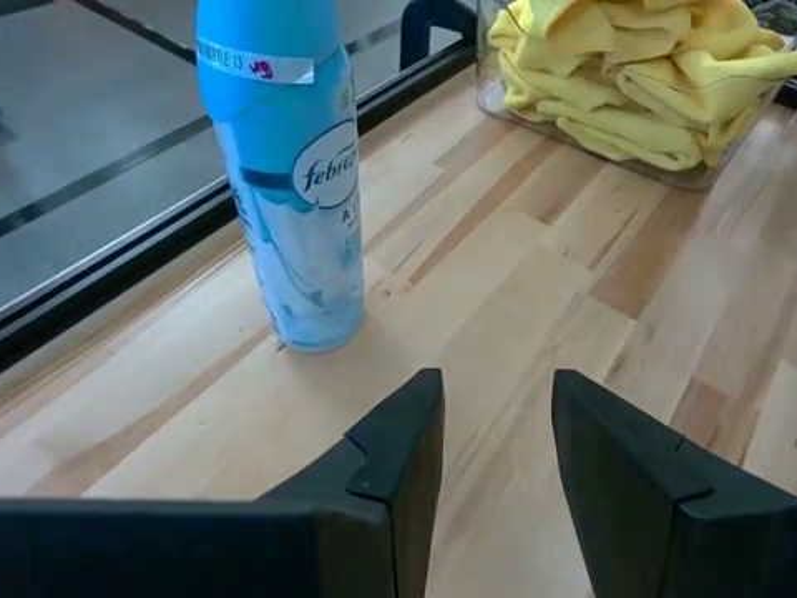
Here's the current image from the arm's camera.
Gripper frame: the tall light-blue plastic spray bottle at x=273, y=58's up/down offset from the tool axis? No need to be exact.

up: 72 millimeters

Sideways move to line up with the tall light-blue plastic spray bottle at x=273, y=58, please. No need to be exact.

left: 74 millimeters

